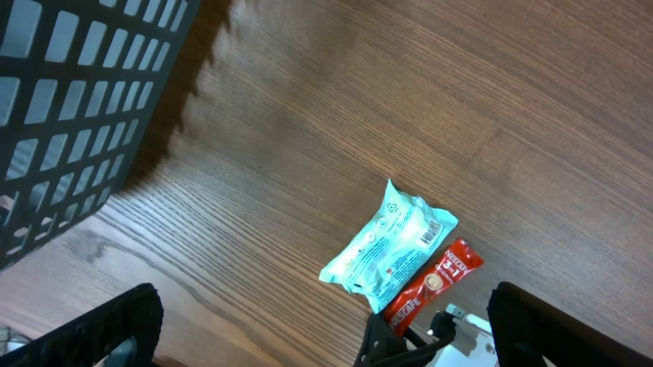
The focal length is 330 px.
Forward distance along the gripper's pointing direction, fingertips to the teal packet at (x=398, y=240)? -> 19.5 centimeters forward.
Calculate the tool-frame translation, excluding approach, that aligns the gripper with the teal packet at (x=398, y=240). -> To center the teal packet at (x=398, y=240) on the tool axis, the gripper moves 7.0 centimeters right and 11.8 centimeters down.
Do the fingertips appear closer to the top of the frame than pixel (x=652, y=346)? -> Yes.
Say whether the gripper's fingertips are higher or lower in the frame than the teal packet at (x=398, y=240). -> The gripper's fingertips are lower in the frame.
